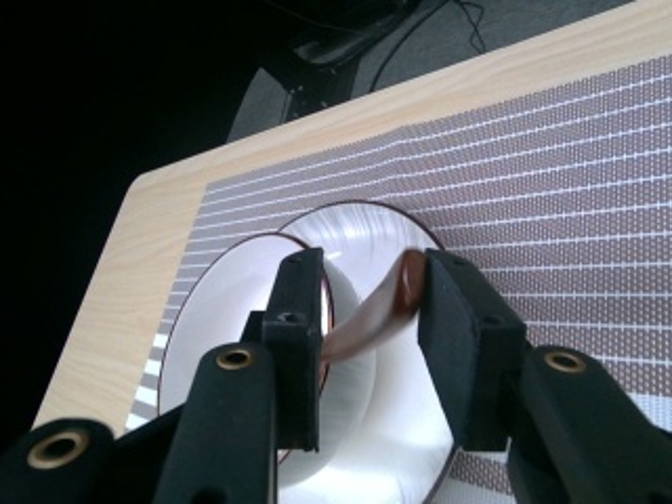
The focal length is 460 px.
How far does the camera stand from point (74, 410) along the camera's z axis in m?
0.441

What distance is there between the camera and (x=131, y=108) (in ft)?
3.839

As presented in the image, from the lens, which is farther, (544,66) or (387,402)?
(544,66)

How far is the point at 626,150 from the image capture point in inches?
8.03

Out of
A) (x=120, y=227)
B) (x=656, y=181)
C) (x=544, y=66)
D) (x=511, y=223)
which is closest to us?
(x=656, y=181)

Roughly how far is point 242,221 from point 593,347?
0.899 ft

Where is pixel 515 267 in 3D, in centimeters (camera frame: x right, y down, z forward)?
(8.4, 0.7, 21.5)

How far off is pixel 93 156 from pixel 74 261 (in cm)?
25.8

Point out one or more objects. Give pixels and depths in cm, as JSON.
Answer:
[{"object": "bowl", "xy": [360, 225], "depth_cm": 26.0}, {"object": "spoon handle", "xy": [360, 332], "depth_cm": 11.1}]

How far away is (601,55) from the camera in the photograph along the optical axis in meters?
0.230

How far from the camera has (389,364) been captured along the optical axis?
22.9cm

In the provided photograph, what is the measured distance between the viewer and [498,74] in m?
0.268

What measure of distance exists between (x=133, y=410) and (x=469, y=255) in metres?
0.305

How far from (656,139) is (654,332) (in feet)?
0.279

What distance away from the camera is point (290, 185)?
35.6cm

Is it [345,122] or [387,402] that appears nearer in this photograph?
[387,402]

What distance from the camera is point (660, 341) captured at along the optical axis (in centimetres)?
16.9

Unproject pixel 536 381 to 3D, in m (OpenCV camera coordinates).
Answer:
(0.029, 0.019, 0.066)
